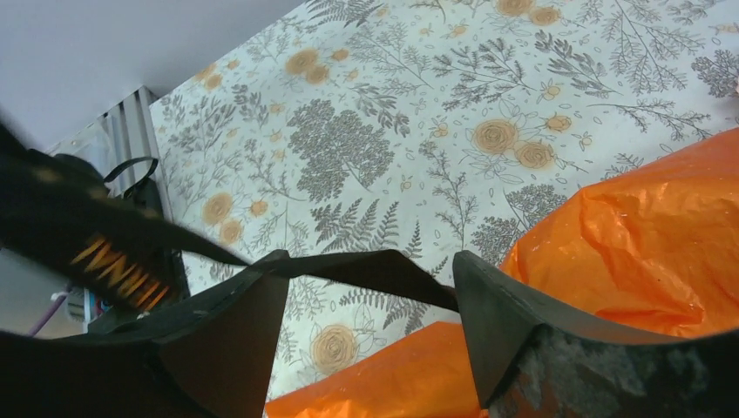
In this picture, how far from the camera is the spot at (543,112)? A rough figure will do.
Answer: 34 centimeters
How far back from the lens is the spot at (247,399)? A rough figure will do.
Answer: 10 centimeters
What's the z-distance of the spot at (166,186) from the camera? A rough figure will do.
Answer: 46 centimeters
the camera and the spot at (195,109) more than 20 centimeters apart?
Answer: Yes
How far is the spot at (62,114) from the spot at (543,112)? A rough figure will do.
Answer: 67 centimeters
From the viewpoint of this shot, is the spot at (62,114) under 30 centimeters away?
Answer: No
